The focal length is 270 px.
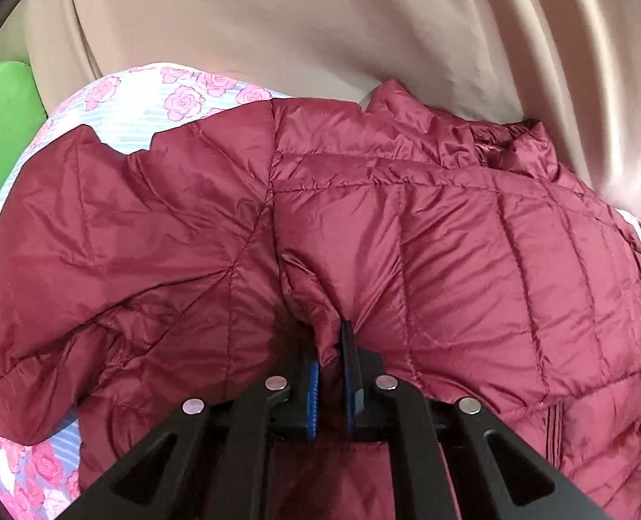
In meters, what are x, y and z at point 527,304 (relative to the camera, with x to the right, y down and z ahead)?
(0.126, 0.026, 0.129)

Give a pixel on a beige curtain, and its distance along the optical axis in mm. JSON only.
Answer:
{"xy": [331, 32], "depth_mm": 174}

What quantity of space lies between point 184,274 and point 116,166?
8.3cm

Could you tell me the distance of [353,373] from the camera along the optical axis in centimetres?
8.6

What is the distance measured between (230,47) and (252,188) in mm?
163

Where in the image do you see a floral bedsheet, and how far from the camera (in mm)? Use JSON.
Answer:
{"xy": [186, 103], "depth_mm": 195}

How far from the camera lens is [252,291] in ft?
0.429

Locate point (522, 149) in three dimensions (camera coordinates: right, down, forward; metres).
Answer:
(0.183, -0.102, 0.183)

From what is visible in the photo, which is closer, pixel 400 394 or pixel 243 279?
pixel 400 394

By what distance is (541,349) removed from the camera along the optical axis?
0.116 metres

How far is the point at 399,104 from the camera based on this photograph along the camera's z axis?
192mm

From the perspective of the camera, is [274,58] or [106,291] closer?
[106,291]

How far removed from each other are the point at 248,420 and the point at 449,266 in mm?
125

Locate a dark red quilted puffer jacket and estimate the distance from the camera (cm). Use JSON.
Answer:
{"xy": [464, 261], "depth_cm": 14.0}

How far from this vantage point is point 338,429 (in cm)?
9.8

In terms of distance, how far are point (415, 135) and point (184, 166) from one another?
16.4 centimetres

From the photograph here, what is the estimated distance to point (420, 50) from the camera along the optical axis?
0.172 metres

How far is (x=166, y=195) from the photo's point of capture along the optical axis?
138 mm

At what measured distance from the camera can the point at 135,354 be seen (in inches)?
4.20

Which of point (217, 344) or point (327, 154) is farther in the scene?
point (327, 154)
